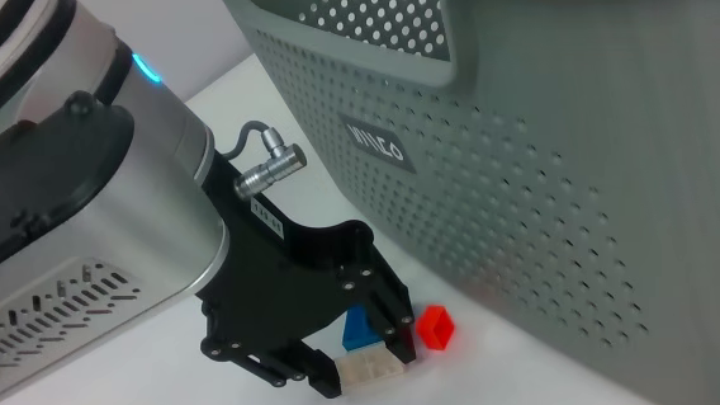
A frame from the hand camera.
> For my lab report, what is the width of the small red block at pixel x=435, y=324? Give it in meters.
about 0.019 m
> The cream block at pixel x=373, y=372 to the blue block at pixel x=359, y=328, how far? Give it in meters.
about 0.027 m
